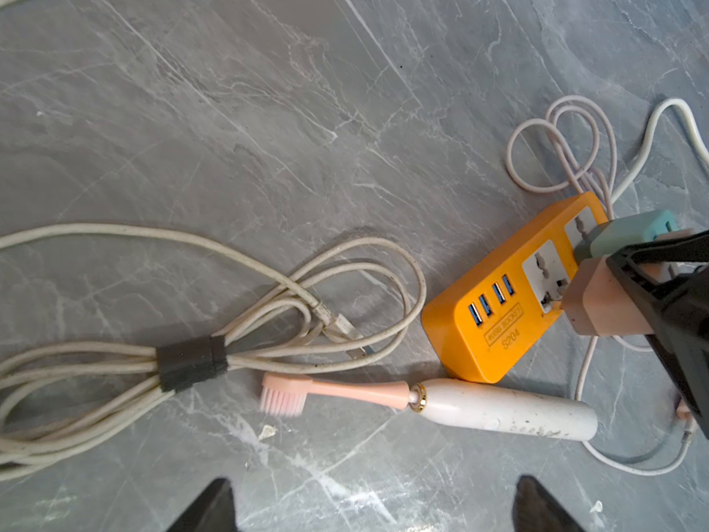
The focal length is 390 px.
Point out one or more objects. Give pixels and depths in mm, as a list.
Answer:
- orange power strip (483, 320): 216 mm
- pink USB adapter (595, 300): 213 mm

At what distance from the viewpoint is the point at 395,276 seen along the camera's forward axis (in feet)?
0.734

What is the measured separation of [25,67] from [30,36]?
0.013m

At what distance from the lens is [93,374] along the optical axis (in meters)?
0.160

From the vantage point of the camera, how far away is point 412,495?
0.700 feet

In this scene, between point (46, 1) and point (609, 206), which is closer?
point (46, 1)

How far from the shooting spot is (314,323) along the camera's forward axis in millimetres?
203

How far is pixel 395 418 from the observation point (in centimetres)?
21.7

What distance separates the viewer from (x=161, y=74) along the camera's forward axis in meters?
0.195

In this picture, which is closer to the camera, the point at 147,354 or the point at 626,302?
the point at 147,354

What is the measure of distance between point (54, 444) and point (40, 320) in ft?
0.149

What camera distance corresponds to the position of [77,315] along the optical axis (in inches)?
6.56

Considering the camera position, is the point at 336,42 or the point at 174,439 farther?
the point at 336,42

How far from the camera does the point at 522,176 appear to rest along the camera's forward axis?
290mm

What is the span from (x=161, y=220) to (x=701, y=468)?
460 mm

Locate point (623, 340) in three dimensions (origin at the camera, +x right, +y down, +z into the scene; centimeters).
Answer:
(22.2, 5.7, 31.1)

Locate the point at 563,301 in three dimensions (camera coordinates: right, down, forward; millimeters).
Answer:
(129, 21, 236)

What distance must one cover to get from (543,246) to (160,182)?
8.54 inches
